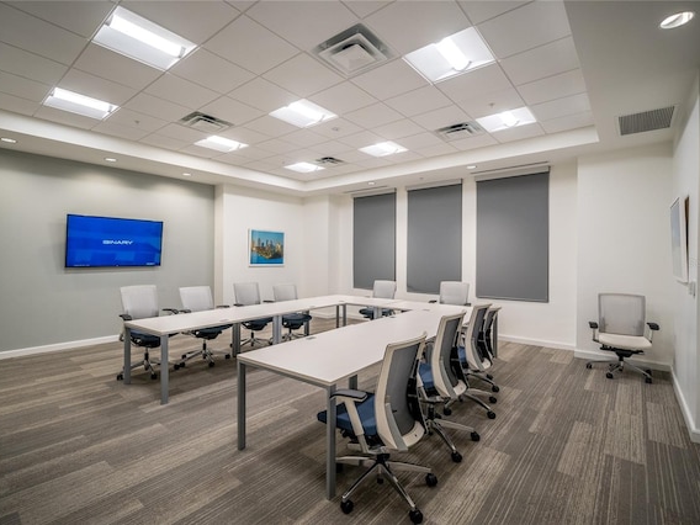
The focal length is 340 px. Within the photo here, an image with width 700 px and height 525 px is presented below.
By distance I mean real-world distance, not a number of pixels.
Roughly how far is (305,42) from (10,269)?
512 cm

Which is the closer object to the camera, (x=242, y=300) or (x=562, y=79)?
(x=562, y=79)

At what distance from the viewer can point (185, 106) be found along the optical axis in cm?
377

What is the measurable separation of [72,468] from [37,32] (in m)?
3.19

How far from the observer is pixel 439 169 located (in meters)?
5.83

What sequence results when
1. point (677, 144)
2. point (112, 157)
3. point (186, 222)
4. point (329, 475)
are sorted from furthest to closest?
1. point (186, 222)
2. point (112, 157)
3. point (677, 144)
4. point (329, 475)

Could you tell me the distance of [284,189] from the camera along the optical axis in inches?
293

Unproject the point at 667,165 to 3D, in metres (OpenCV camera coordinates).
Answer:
(4.00, -1.22, 4.50)

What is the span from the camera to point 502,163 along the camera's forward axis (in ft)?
17.8

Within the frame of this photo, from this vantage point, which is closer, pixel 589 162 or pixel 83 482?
pixel 83 482

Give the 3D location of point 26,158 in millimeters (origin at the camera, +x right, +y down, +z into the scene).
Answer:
(-4644, -1494, 4753)

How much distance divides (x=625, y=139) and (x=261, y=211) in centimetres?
626

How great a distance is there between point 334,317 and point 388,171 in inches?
141

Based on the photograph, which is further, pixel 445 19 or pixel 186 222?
pixel 186 222

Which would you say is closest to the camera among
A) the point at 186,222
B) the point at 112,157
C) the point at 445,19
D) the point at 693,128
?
the point at 445,19

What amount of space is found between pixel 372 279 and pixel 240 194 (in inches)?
134

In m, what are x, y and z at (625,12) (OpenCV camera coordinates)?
(1.65, -1.50, 2.12)

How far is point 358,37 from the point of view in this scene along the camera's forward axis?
8.69 feet

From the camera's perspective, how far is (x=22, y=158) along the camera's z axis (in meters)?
4.72

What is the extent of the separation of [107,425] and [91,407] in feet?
1.73

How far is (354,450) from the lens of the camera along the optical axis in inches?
98.3

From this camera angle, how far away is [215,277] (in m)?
6.97

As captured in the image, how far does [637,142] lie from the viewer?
4.48 m
